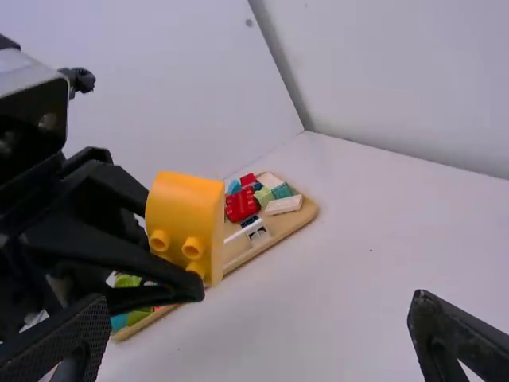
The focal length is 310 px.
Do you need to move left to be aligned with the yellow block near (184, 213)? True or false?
True

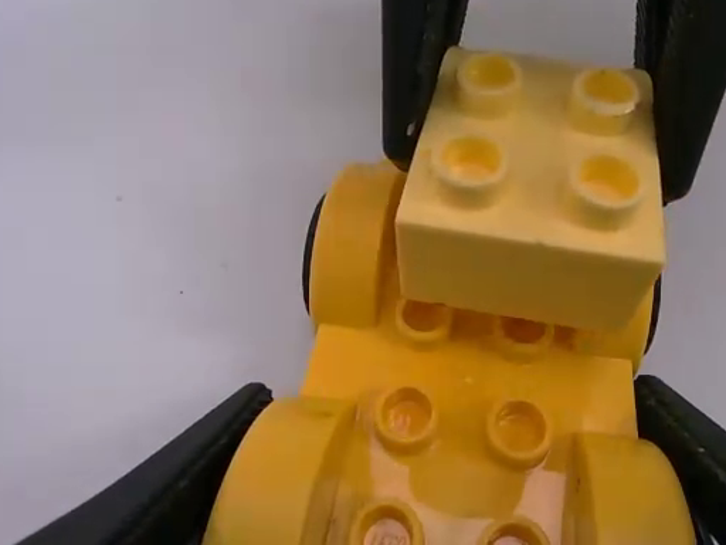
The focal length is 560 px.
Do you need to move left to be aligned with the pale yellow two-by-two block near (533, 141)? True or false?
False

